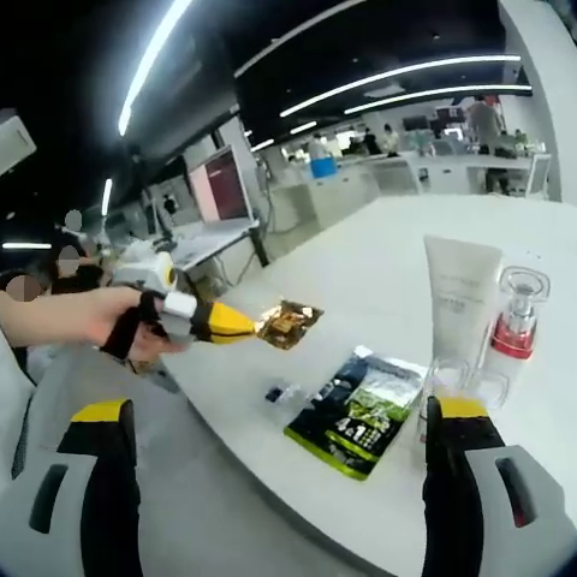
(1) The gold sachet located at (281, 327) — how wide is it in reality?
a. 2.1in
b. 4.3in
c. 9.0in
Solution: a
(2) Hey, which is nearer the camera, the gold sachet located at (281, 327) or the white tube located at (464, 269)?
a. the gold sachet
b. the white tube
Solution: b
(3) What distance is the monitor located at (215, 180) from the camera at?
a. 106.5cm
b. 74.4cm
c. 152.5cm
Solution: b
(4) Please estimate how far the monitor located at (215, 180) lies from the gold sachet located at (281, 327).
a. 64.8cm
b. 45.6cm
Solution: a
